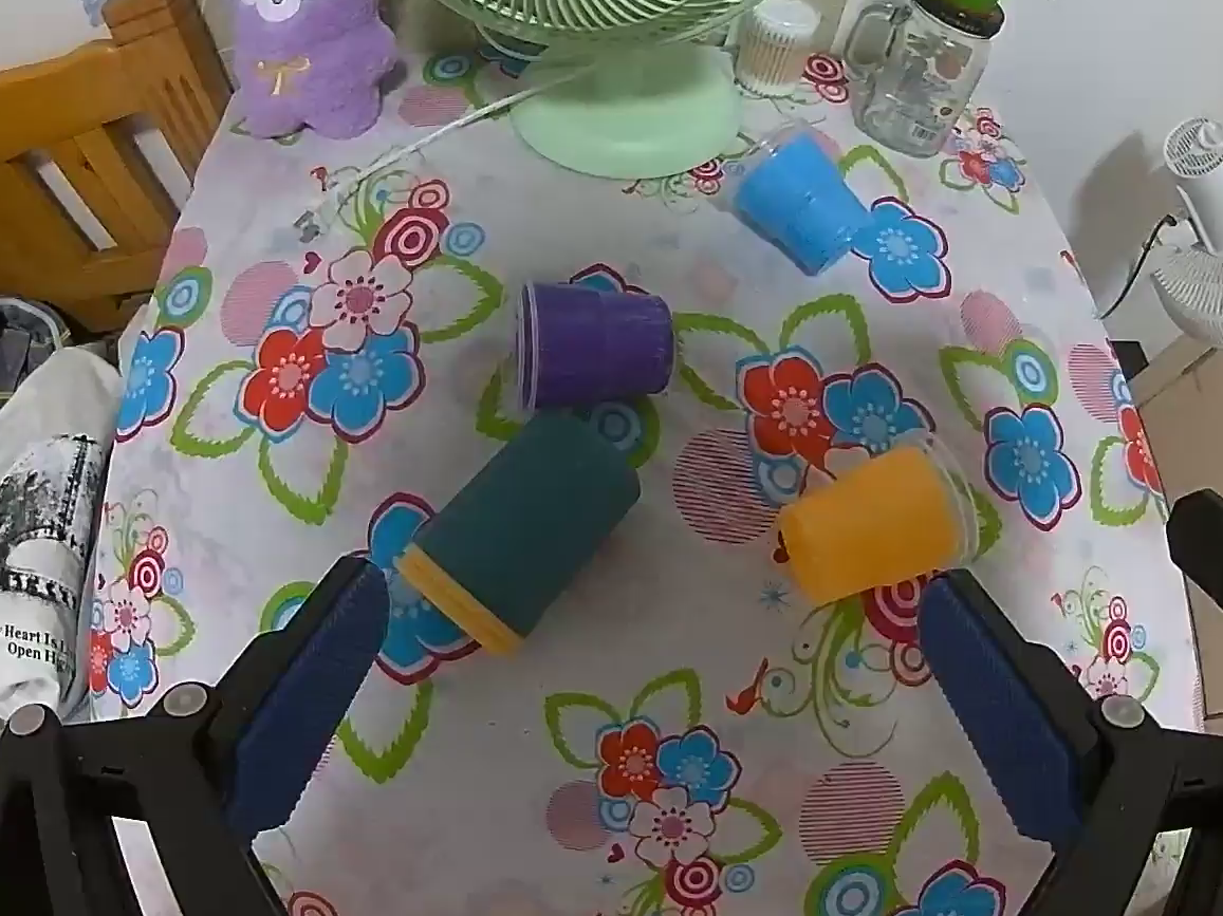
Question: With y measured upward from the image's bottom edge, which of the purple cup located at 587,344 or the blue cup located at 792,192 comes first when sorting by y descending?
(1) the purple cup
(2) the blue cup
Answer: 2

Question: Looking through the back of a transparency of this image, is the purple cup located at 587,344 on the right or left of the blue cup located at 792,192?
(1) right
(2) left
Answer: 1

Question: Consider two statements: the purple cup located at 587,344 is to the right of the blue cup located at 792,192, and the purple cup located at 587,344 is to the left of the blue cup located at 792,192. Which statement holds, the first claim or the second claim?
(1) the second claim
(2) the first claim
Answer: 1

